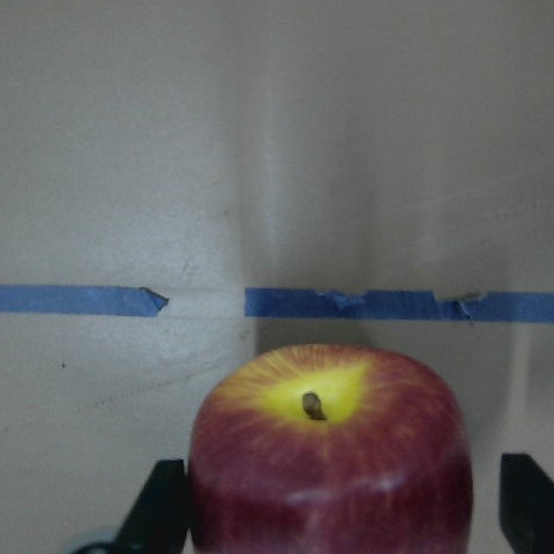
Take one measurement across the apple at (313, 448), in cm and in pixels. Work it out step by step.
Physical span ≈ 6.9 cm
Edges: (191, 448), (468, 448)
Apparent span = 468 - 191 = 277 px
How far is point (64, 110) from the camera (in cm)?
15.6
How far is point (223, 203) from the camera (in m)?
0.160
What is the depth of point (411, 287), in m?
0.163
